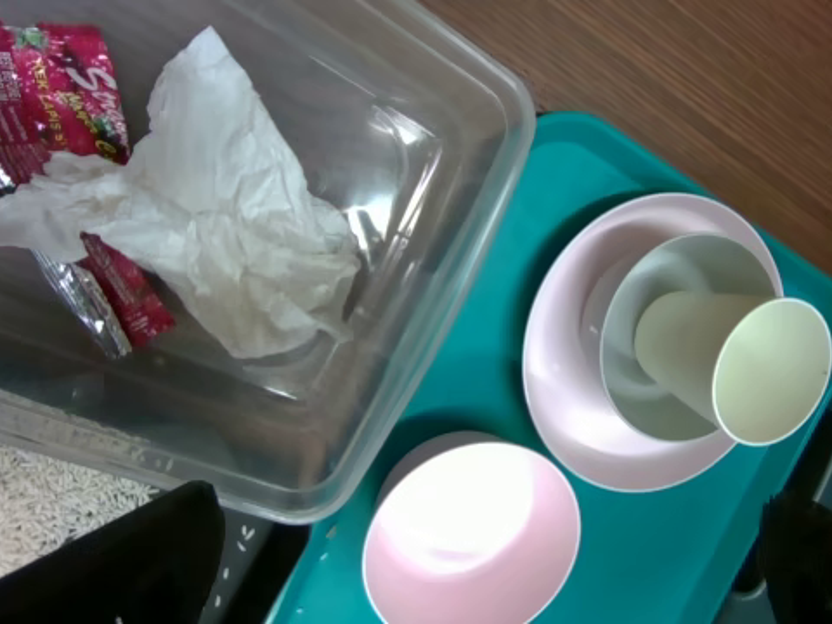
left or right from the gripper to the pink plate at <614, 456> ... Right
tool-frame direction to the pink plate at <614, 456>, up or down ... Down
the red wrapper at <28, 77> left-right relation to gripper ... Left
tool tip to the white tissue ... 0.205m
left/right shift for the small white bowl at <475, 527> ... 0.011m left
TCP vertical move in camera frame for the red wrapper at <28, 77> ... Up
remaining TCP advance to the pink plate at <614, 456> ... 0.214m
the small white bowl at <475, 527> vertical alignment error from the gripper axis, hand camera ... 0.193m down
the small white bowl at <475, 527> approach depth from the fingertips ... 0.177m
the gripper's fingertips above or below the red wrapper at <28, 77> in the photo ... Below
